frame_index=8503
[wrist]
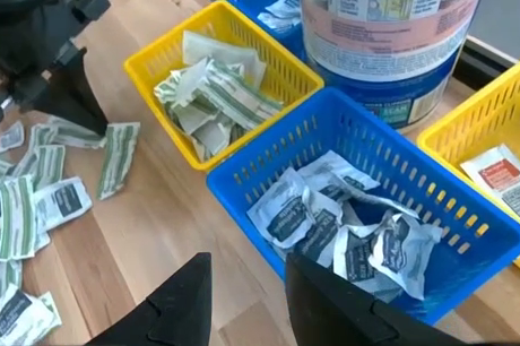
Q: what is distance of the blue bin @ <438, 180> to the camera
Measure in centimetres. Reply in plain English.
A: Roughly 21.3 cm from the viewpoint.
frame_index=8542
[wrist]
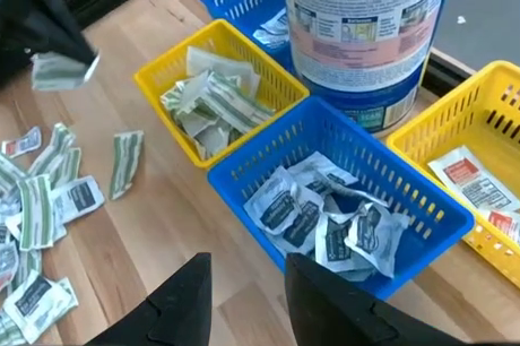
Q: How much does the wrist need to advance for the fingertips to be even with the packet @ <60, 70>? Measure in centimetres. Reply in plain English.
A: About 23.8 cm, forward only.
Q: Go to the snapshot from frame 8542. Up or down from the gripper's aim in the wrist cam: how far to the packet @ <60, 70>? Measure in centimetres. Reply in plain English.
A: Nudge it 5.3 cm up.
